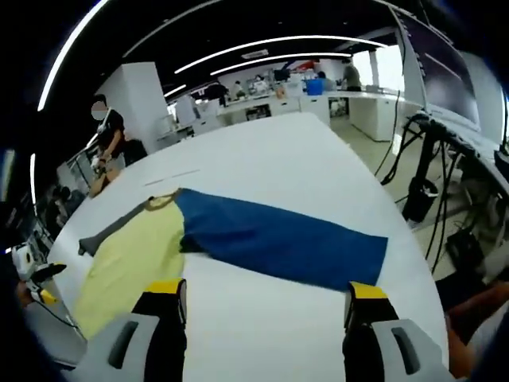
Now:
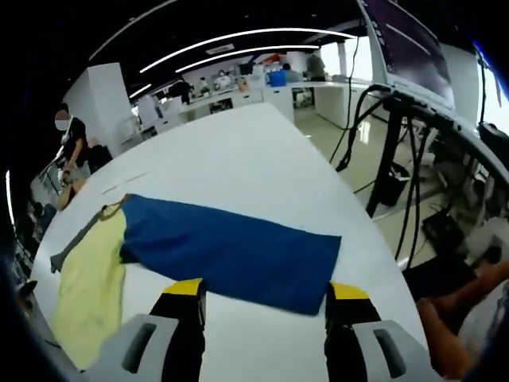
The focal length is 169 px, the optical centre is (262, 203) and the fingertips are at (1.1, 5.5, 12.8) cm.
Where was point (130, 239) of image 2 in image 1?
[192, 230]
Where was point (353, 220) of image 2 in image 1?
[395, 226]
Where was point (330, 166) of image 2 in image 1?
[375, 179]
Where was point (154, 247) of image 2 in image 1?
[222, 239]
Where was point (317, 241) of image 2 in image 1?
[370, 240]
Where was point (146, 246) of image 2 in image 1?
[212, 237]
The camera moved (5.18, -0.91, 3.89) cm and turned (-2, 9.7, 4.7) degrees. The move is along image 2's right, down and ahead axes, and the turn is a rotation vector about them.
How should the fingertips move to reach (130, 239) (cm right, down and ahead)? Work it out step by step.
Match in image 1: (192, 230)
Lens distortion: too large to triangulate
Depth ≈ 21.3 cm
Right of the camera ≈ -21.9 cm
Down from the camera ≈ 5.9 cm
From the fingertips = (right, down, depth) - fingertips = (-21.9, 5.9, 21.3) - (1.1, 5.5, 12.8) = (-23.0, 0.4, 8.5) cm
Between the fingers? no
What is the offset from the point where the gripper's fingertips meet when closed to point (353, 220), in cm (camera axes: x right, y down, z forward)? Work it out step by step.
Match in image 1: (395, 226)
Lens distortion: too large to triangulate
Depth ≈ 18.4 cm
Right of the camera ≈ 11.0 cm
Down from the camera ≈ 2.0 cm
From the fingertips = (right, down, depth) - fingertips = (11.0, 2.0, 18.4) - (1.1, 5.5, 12.8) = (9.9, -3.5, 5.6) cm
Between the fingers? no
